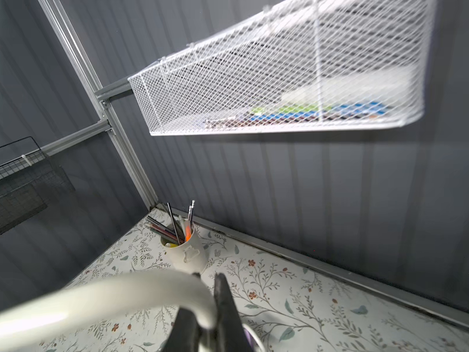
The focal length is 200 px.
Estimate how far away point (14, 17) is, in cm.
55.5
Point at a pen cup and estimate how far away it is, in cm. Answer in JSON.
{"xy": [186, 255], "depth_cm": 46.8}
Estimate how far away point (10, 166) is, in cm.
56.3
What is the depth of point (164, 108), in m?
0.35
